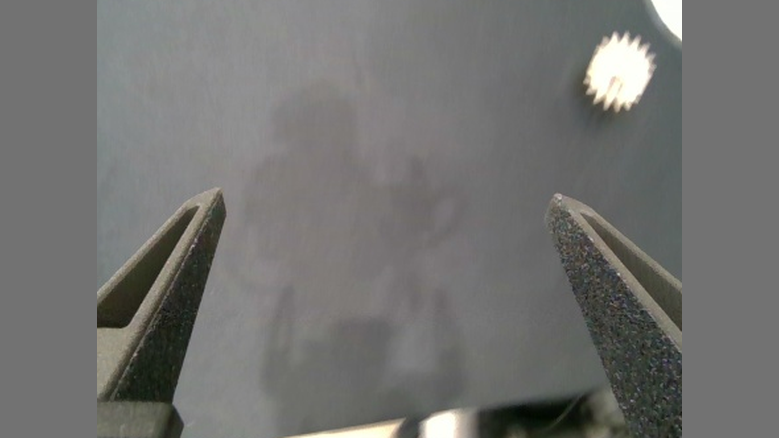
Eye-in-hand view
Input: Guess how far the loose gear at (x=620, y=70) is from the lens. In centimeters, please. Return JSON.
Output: {"estimate_cm": 32.5}
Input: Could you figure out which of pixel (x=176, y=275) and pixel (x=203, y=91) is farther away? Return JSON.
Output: {"estimate": "pixel (x=203, y=91)"}
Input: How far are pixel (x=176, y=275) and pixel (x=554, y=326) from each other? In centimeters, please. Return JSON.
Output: {"estimate_cm": 27.6}
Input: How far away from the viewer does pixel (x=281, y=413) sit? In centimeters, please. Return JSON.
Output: {"estimate_cm": 27.4}
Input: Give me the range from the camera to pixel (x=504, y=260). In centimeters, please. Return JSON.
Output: {"estimate_cm": 30.9}
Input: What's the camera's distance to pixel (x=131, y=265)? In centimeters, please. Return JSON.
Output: {"estimate_cm": 8.6}
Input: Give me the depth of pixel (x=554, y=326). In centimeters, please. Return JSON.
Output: {"estimate_cm": 30.5}
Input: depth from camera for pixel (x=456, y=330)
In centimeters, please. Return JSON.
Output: {"estimate_cm": 29.7}
